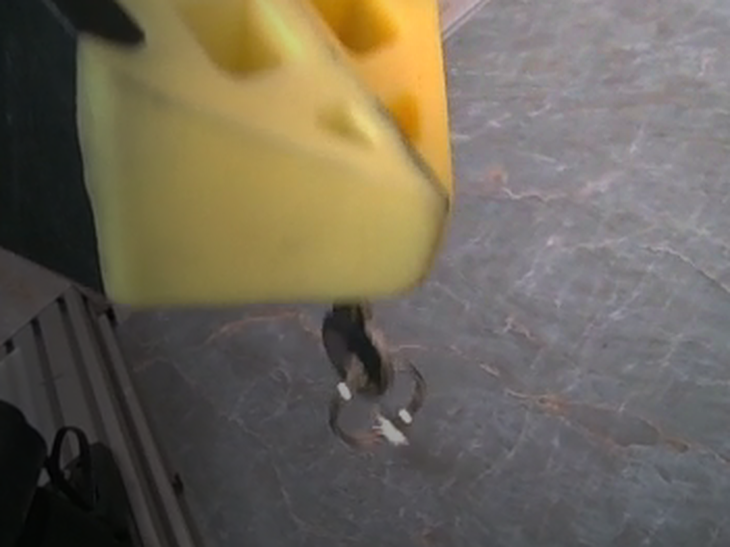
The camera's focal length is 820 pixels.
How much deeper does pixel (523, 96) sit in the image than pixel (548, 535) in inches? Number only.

8

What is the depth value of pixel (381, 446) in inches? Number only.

17

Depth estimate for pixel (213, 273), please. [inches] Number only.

4

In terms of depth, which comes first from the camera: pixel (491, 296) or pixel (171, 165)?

pixel (171, 165)

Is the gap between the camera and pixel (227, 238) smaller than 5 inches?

yes

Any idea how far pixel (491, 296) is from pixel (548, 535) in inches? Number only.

6

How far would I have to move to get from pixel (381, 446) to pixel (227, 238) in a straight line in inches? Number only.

14

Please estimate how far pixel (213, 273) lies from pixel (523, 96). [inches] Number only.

19

